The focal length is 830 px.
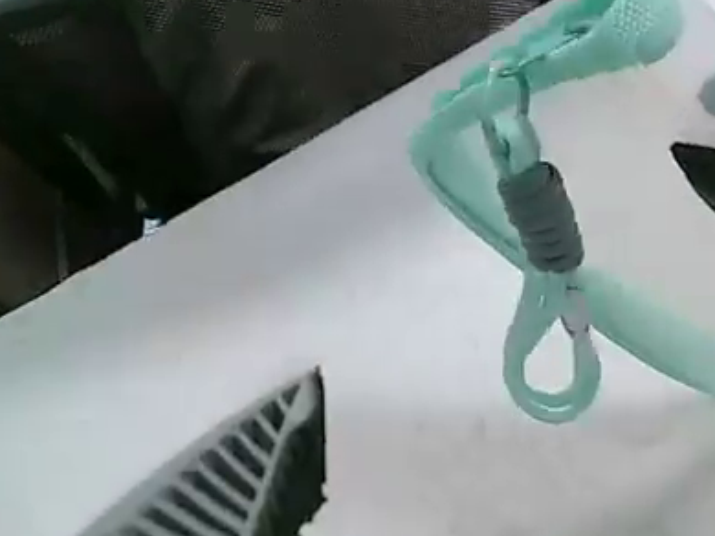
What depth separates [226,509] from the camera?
10.4cm

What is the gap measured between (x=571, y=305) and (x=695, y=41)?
84 millimetres

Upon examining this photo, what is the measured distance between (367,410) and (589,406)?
0.310ft

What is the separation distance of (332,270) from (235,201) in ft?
0.269

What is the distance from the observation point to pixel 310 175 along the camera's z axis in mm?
462

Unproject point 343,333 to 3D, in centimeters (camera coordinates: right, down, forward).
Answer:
(-0.7, 3.1, 39.9)

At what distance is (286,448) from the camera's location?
11.5 centimetres

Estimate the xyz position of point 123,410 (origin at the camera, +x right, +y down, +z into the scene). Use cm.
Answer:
(-11.4, 6.9, 41.0)

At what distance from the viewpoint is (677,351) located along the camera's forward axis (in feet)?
0.913

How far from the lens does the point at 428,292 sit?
0.398 meters

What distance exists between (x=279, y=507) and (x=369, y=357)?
281 mm

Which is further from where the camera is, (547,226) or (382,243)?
(382,243)

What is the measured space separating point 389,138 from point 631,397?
19.5 centimetres

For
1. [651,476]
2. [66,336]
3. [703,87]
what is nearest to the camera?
[703,87]

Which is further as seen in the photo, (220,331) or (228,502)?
(220,331)

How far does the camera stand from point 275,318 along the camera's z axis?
415 millimetres

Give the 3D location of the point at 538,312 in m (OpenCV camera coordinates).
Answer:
(0.055, 0.014, 0.254)

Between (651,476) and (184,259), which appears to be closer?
(651,476)

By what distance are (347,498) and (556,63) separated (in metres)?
0.220

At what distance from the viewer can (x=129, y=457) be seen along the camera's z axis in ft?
1.290

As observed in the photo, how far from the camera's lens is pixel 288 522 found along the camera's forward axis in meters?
0.109

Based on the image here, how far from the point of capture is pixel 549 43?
19.6 cm

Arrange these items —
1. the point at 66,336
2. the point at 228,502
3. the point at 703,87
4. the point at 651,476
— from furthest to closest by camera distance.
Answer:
1. the point at 66,336
2. the point at 651,476
3. the point at 703,87
4. the point at 228,502
